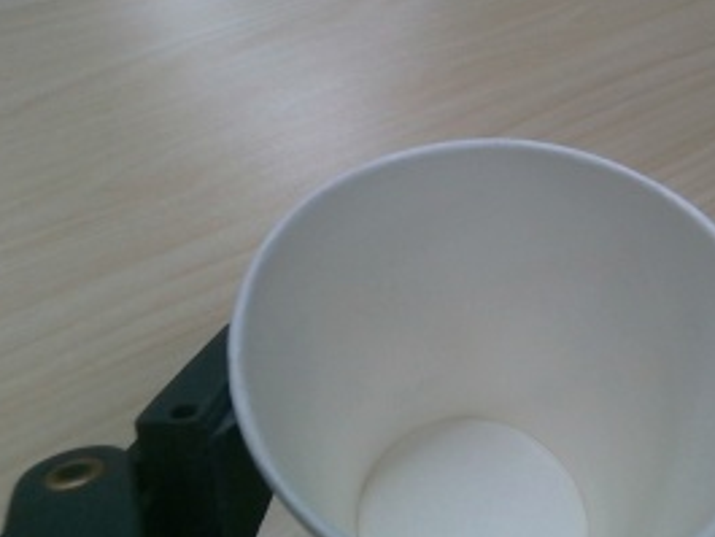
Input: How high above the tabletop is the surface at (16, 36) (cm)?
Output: 0.0
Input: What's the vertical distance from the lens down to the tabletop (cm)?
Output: 14.3
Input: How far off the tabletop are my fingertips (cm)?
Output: 4.9
